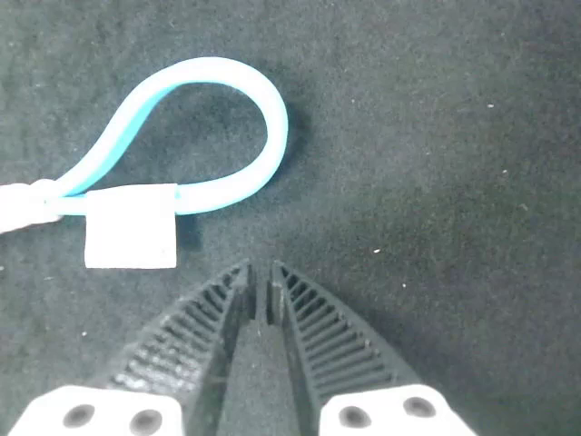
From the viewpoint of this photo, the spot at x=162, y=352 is 84 mm away.
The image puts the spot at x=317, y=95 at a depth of 140 mm.
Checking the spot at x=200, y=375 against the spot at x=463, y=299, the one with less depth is the spot at x=200, y=375.
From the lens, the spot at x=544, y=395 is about 128 mm away.
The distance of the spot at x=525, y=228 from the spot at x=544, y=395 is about 52 mm.
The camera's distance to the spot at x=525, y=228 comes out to 131 mm.
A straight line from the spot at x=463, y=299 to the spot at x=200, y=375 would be 89 mm long.
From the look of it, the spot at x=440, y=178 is 135 mm from the camera.
